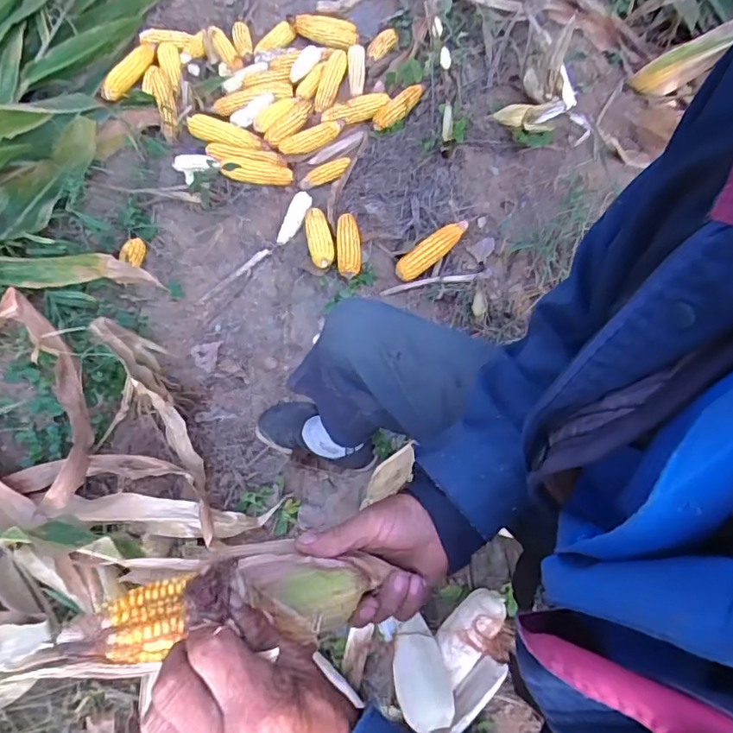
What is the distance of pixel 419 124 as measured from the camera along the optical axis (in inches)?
57.09

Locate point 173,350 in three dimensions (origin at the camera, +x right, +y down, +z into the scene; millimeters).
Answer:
(-413, -35, 1159)

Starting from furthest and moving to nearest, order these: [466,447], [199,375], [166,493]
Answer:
[199,375] → [166,493] → [466,447]

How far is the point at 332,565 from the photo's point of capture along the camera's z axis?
0.41 metres

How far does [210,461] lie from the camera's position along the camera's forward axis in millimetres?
1042

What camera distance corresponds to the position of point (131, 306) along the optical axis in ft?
4.05

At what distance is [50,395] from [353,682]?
77.7cm

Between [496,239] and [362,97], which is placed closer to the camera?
[496,239]

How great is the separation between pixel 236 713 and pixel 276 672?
26 mm

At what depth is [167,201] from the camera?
1354 mm

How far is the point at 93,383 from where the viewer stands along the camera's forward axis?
1.08 meters

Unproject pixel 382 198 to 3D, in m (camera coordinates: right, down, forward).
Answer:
(0.038, -0.408, 1.313)

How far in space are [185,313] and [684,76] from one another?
1272mm

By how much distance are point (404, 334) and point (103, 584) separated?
65.8 centimetres

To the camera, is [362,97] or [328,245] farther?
[362,97]

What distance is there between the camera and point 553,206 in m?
1.13

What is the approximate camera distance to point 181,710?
0.26 meters

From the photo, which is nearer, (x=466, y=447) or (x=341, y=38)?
(x=466, y=447)

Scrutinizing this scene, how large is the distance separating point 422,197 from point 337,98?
1.506 feet

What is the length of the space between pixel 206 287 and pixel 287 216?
10.43 inches

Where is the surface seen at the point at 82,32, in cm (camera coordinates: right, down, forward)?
(-84.9, -99.9, 162.1)

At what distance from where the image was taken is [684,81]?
125.7 cm

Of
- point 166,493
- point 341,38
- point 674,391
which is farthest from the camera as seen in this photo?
point 341,38
